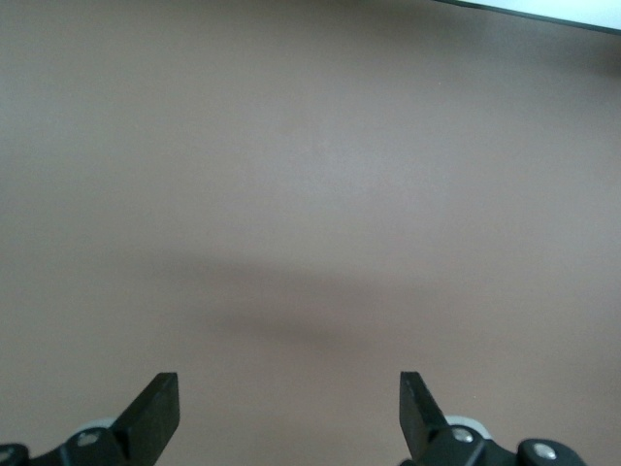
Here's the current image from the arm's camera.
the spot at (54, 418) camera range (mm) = 539
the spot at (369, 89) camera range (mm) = 513
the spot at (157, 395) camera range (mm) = 131
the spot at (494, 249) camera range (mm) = 526
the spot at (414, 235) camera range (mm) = 525
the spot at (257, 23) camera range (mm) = 508
